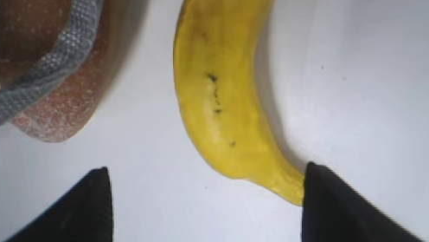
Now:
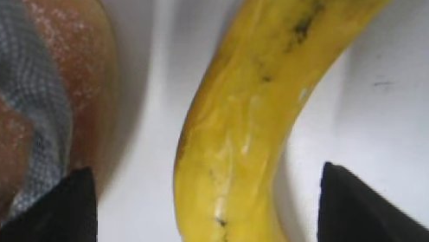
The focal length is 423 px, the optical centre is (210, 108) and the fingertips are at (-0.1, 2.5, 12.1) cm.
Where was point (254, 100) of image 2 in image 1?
out of view
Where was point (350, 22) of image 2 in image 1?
out of view
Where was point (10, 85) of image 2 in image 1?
out of view
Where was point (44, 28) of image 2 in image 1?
out of view
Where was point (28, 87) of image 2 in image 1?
out of view
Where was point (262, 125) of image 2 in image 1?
out of view
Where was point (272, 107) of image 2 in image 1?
out of view
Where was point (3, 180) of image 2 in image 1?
[37, 27]
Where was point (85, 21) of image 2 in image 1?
out of view
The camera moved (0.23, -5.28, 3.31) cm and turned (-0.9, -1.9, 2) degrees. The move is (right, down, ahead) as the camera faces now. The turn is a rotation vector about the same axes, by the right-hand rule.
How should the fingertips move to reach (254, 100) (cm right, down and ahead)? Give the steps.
Same point in image 1: out of view, so can't triangulate
Estimated depth ≈ 12.7 cm
Right of the camera = (x − centre x) × depth / focal length = (254 − 210) × 12.7 / 423 = 1.3 cm
Down from the camera = (y − centre y) × depth / focal length = (100 − 108) × 12.7 / 423 = -0.2 cm
From the fingertips = (right, down, depth) − fingertips = (1.3, -0.2, 12.7) − (-0.1, 2.5, 12.1) = (1.4, -2.7, 0.6) cm
Would closing now pinch that exact spot? no
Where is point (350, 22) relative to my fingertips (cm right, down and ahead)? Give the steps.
Same point in image 1: out of view, so can't triangulate
Estimated depth ≈ 11.6 cm
Right of the camera = (x − centre x) × depth / focal length = (350 − 210) × 11.6 / 423 = 3.8 cm
Down from the camera = (y − centre y) × depth / focal length = (22 − 108) × 11.6 / 423 = -2.4 cm
From the fingertips = (right, down, depth) − fingertips = (3.8, -2.4, 11.6) − (-0.1, 2.5, 12.1) = (3.9, -4.9, -0.5) cm
Would closing now pinch that exact spot? no
